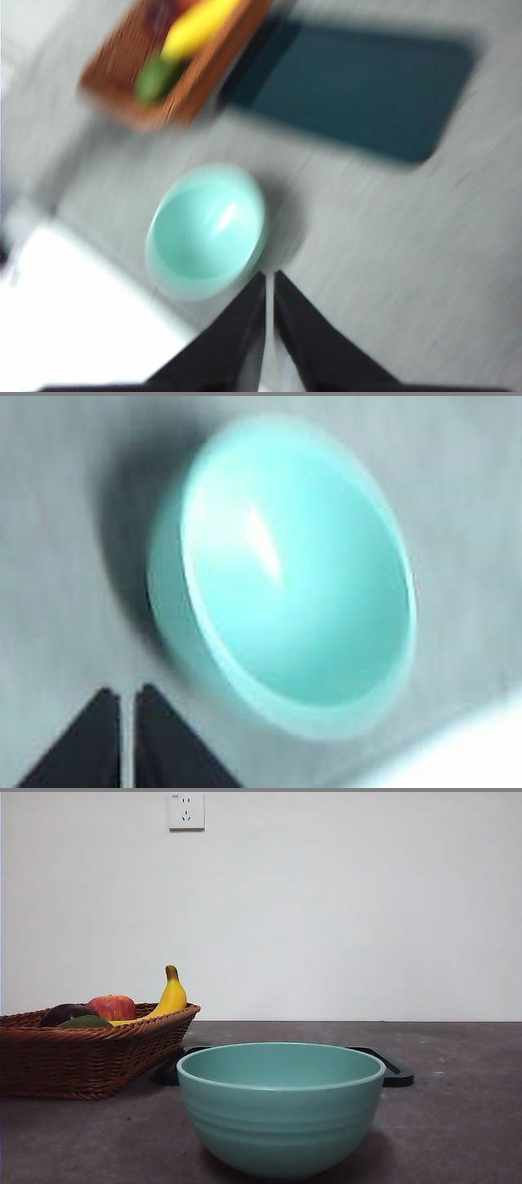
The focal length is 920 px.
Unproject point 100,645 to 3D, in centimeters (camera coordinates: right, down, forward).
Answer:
(-6.3, 2.1, 36.1)

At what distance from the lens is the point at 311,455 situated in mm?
401

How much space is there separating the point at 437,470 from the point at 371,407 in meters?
0.056

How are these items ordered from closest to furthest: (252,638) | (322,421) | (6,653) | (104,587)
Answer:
1. (6,653)
2. (104,587)
3. (252,638)
4. (322,421)

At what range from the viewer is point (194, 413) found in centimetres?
42.3

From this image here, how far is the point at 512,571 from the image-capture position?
55.6 centimetres

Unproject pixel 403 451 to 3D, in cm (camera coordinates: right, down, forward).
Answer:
(7.8, -7.8, 51.9)

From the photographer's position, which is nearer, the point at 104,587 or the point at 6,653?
the point at 6,653

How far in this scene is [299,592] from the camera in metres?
0.427

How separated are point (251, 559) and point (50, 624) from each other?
0.115 m

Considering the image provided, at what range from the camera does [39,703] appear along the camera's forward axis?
0.338m

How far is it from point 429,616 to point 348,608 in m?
0.094

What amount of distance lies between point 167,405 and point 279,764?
6.53 inches

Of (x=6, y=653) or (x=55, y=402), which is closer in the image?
(x=6, y=653)

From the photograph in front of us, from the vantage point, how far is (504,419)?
59.3 cm

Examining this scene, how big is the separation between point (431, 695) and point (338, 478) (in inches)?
5.30

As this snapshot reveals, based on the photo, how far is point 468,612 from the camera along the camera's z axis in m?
0.520

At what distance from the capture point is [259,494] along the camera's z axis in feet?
1.373

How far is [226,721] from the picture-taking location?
398 millimetres

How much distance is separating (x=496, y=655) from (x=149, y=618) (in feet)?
0.735

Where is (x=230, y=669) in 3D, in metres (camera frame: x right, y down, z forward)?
(-0.011, 0.027, 0.336)

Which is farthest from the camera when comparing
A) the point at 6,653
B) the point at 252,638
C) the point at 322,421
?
the point at 322,421
